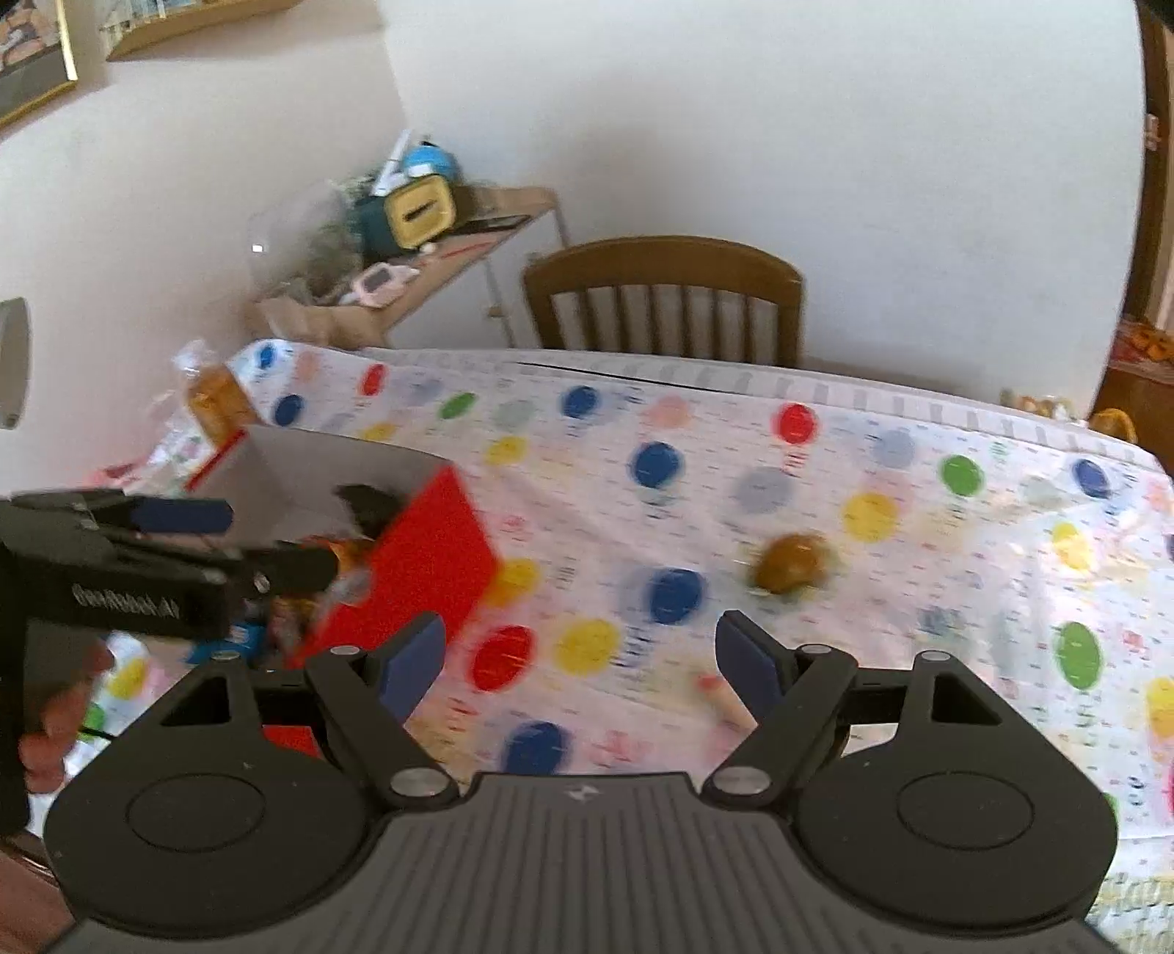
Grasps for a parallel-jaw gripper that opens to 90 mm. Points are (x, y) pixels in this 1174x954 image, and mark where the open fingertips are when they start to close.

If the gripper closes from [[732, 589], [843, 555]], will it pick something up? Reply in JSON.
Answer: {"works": true}

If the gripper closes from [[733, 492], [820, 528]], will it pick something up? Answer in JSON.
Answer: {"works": false, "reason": "misses"}

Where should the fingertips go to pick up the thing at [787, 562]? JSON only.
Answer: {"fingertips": [[745, 586], [831, 558]]}

